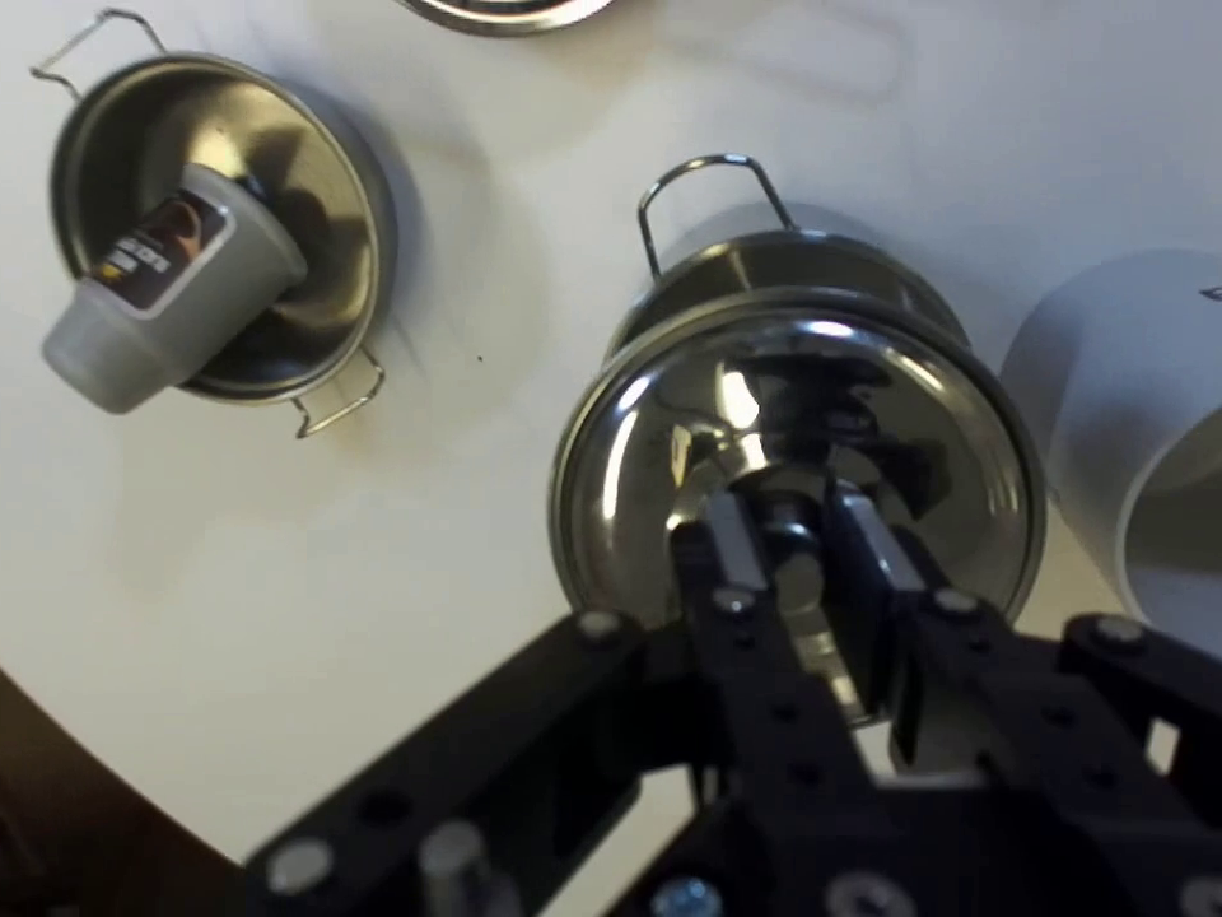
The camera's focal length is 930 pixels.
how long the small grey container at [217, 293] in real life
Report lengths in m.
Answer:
0.073 metres
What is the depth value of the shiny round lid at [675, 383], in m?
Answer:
0.184 metres
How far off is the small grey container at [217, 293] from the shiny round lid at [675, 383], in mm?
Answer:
154 millimetres
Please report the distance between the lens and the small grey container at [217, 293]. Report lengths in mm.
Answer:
267 millimetres
